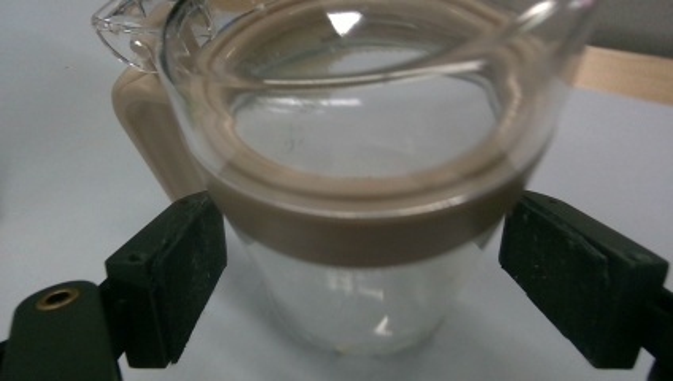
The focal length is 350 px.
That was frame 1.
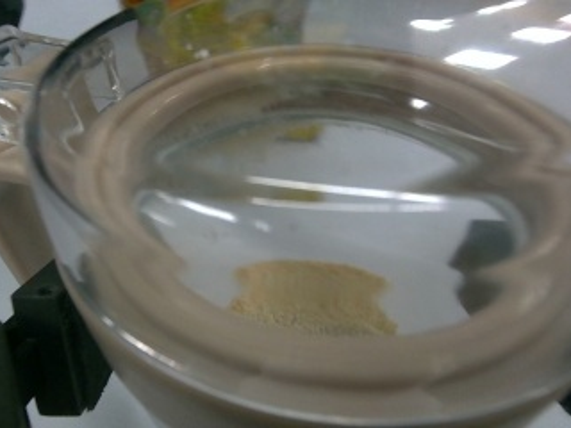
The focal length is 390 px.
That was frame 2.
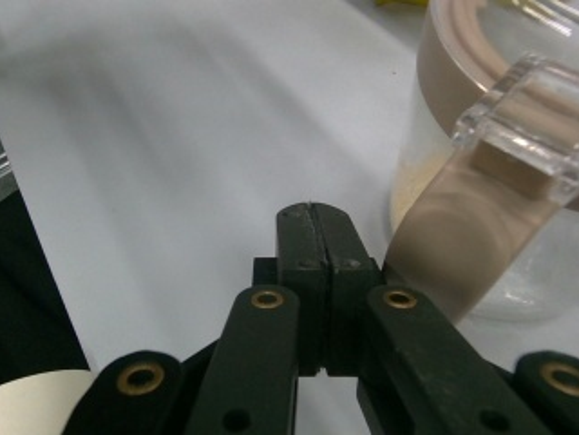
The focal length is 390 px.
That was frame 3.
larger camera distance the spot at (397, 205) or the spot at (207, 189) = the spot at (207, 189)
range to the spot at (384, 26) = 21.5 cm
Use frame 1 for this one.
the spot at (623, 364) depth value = 6.7 cm
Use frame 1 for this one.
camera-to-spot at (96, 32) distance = 30.6 cm
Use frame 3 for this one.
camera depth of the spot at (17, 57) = 25.3 cm
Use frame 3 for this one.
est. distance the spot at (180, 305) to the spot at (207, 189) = 5.5 cm
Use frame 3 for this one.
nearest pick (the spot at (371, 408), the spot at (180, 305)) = the spot at (371, 408)
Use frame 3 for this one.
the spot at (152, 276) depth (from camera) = 16.4 cm
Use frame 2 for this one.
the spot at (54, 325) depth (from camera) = 6.6 cm
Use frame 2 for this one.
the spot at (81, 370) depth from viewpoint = 7.0 cm
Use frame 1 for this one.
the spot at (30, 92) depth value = 25.3 cm
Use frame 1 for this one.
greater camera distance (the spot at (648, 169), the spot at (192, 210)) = the spot at (648, 169)
